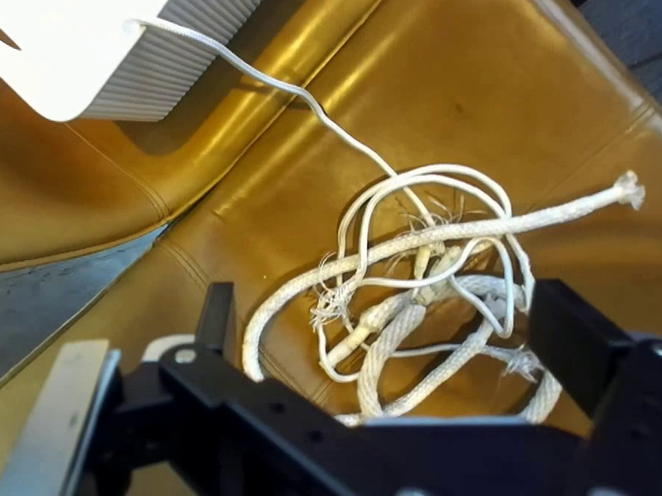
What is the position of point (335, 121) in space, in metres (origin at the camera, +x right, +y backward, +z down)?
(0.004, -0.495, -0.116)

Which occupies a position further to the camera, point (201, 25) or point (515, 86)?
point (515, 86)

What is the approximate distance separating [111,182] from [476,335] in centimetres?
35.3

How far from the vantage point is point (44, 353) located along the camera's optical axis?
331mm

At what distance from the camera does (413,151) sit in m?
0.495

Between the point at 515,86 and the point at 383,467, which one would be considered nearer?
the point at 383,467

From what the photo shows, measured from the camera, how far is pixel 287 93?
49.2 centimetres

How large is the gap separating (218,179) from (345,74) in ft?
0.494

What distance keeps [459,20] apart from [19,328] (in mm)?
532

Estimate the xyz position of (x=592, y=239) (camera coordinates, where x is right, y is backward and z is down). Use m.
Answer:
(0.226, -0.491, -0.008)

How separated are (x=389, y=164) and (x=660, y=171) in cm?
22.7

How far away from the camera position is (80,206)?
40.6 centimetres

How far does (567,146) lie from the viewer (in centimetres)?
48.8

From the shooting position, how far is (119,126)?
501 mm

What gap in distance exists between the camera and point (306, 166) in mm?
503

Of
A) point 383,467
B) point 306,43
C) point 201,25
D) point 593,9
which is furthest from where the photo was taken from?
point 593,9

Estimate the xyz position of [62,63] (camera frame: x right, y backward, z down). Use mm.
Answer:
(-185, -360, -128)

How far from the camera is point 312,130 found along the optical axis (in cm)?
49.8

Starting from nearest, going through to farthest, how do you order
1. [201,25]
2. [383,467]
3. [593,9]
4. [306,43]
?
[383,467] < [201,25] < [306,43] < [593,9]

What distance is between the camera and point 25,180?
387 millimetres

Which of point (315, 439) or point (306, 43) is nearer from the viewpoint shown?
point (315, 439)

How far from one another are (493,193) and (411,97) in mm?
112

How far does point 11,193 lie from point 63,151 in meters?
0.097
